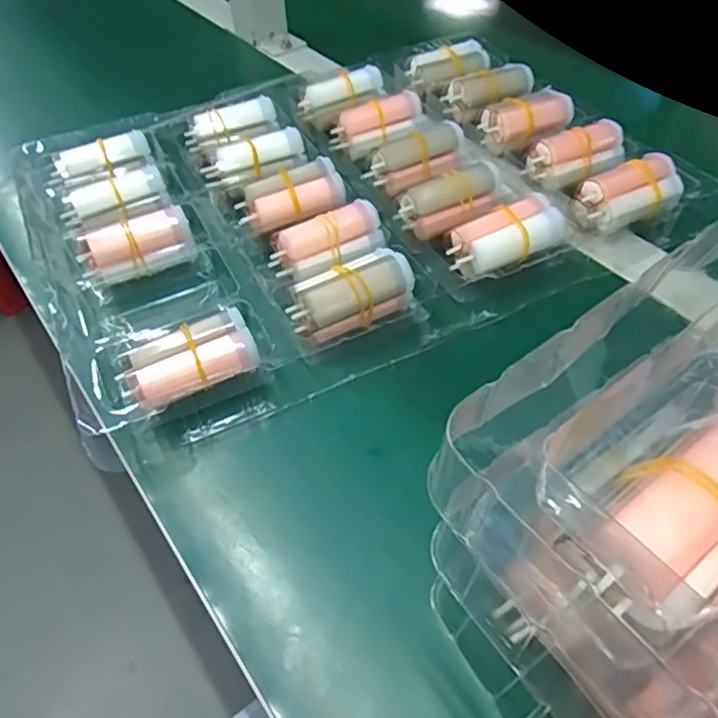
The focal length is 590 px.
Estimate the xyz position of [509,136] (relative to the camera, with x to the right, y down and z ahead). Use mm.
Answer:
(108, -159, 429)

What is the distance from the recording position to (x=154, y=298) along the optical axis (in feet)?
1.20

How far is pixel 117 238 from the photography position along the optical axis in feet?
1.12

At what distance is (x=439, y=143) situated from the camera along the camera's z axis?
410 millimetres

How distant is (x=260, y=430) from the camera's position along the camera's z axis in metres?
0.30

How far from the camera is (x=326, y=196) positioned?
14.98 inches

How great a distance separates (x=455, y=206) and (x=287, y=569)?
239 mm

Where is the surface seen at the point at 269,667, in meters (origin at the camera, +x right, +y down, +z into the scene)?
(-0.035, 0.121, 0.231)

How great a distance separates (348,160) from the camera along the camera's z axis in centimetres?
44.0

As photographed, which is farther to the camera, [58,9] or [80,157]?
[58,9]

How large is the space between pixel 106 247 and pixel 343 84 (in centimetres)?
23.2

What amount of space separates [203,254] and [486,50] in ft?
1.01

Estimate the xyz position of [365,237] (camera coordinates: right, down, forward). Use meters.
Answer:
(0.004, -0.073, 0.359)

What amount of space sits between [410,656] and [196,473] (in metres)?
0.13

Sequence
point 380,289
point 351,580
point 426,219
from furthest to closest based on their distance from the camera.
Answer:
point 426,219 > point 380,289 > point 351,580

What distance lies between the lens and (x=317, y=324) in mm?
315

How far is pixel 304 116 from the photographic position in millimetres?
467

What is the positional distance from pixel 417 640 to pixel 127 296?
0.26 m

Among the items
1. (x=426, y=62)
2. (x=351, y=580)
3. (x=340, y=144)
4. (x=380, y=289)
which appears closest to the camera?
(x=351, y=580)

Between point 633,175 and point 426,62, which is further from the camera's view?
point 426,62

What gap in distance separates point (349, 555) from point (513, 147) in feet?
1.05

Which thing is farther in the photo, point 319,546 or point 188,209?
point 188,209

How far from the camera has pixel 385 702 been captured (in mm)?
223
